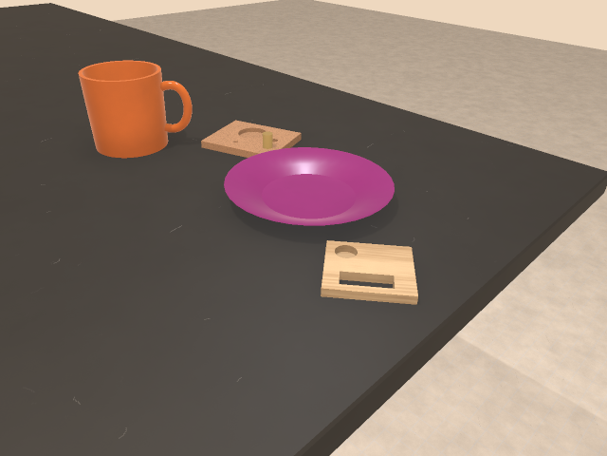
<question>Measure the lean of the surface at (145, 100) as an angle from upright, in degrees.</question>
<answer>1</answer>
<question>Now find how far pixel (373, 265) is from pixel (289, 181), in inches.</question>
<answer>6.6</answer>
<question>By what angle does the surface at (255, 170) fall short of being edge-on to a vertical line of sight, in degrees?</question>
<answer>66</answer>
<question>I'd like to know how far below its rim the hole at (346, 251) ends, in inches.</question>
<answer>0.3</answer>
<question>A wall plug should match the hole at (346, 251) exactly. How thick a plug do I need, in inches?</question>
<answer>0.8</answer>
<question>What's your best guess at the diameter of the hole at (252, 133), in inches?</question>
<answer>1.4</answer>
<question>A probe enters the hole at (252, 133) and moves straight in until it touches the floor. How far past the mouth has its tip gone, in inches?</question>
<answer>0.2</answer>
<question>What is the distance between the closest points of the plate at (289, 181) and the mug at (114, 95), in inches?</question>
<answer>4.2</answer>
